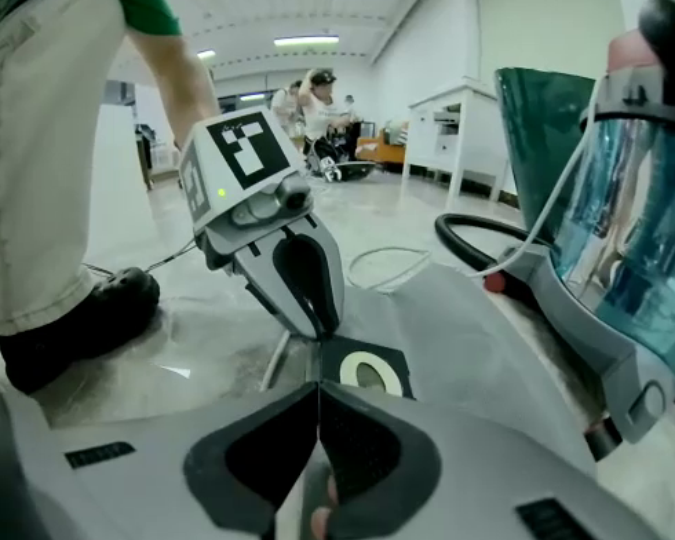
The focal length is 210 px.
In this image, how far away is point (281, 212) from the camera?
0.17m

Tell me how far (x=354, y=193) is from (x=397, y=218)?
0.45 metres

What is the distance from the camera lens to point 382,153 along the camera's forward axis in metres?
2.39

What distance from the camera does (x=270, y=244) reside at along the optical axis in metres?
0.17

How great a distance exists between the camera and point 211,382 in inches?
7.07

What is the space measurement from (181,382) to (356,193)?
1.07 metres

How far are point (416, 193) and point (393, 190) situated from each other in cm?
14.3

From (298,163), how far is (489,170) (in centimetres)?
176.6

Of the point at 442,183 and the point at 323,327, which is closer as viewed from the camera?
the point at 323,327

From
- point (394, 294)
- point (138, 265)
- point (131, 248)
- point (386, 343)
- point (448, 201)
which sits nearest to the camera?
point (386, 343)

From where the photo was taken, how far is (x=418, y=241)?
524mm

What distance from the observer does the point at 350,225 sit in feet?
1.99

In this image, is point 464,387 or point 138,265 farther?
point 138,265

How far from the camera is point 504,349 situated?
0.689 feet

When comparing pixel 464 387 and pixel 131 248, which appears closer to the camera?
pixel 464 387

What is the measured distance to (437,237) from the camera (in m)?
0.56

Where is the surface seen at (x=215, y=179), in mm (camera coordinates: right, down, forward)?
(-80, -61, 120)

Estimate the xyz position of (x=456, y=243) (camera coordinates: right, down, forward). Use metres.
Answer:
(0.284, -0.066, 0.465)

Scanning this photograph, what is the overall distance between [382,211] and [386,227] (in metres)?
0.19

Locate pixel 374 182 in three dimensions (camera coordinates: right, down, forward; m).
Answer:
(0.282, -0.668, 1.534)

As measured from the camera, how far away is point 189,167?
0.418 feet

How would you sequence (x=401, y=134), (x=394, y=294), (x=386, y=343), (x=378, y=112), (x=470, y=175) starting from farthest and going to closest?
(x=378, y=112) > (x=401, y=134) > (x=470, y=175) > (x=394, y=294) > (x=386, y=343)

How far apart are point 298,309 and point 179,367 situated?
16.8 cm
